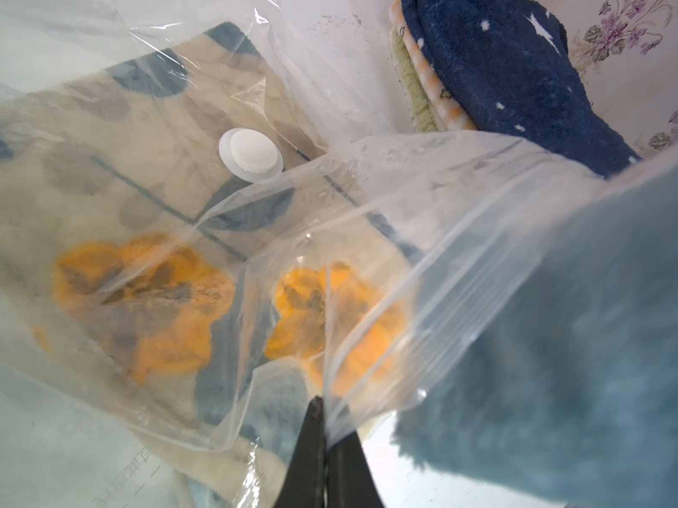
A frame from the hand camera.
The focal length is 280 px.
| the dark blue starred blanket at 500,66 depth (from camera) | 0.33 metres |
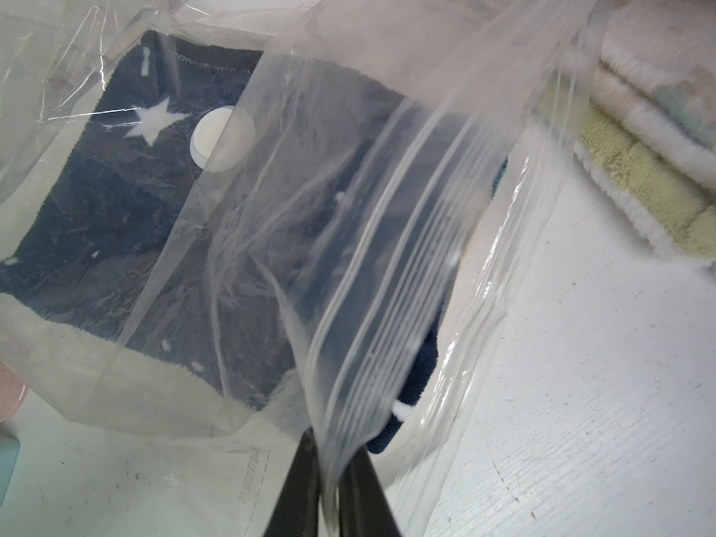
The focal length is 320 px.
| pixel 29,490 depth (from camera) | 0.29 metres |
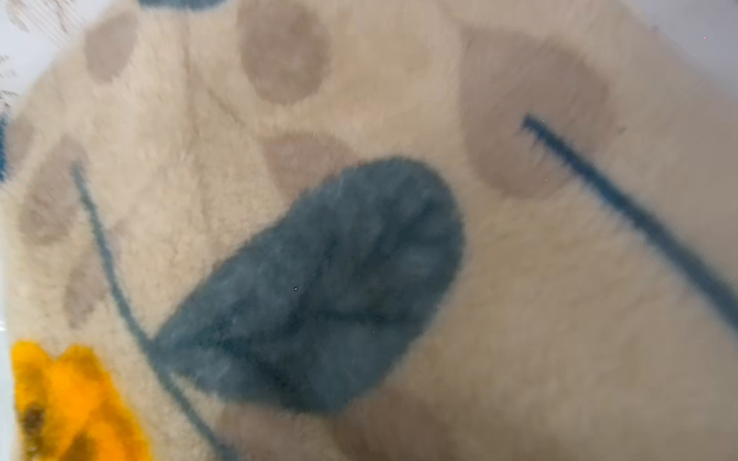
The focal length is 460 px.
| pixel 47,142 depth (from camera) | 0.16 metres |
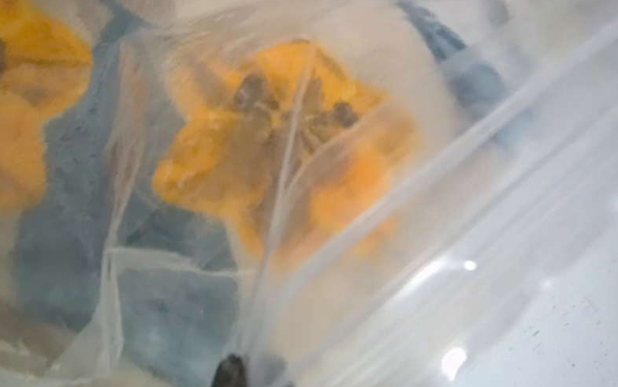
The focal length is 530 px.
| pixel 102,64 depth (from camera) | 0.19 metres |
